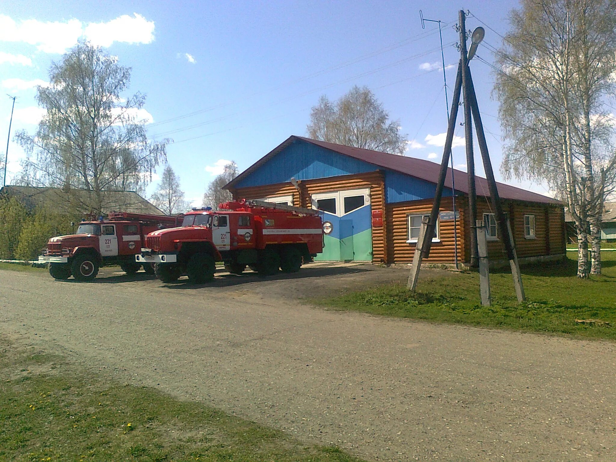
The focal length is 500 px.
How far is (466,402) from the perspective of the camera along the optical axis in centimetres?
507

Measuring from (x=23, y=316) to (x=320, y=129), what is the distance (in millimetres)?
41601

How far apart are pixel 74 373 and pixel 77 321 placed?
4059 mm

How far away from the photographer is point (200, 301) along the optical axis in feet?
42.1

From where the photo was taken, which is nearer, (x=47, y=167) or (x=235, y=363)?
(x=235, y=363)

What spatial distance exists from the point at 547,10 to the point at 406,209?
9166mm

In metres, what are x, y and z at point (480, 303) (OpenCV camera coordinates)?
(3.99, 1.68, 11.64)

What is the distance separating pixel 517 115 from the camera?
19.9 metres

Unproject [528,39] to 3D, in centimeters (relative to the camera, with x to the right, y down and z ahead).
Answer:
(844, -732, 1931)

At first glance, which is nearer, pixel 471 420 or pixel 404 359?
pixel 471 420

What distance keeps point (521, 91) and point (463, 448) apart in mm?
18259

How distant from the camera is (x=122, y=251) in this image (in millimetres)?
20375

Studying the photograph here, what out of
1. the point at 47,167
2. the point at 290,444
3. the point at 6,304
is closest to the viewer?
the point at 290,444

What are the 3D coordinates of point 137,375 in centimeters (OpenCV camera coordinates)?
(-214, 181, 631)

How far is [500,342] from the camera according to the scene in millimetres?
7848

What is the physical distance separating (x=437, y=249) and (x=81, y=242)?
45.8 feet

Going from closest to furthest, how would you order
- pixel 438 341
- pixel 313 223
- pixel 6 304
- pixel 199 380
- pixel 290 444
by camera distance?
pixel 290 444 → pixel 199 380 → pixel 438 341 → pixel 6 304 → pixel 313 223

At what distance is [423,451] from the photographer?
401 cm

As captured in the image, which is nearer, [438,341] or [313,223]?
[438,341]

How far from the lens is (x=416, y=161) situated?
102 feet

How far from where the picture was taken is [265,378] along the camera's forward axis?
607 cm

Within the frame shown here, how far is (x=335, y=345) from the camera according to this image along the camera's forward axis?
25.4 feet

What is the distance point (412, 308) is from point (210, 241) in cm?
825
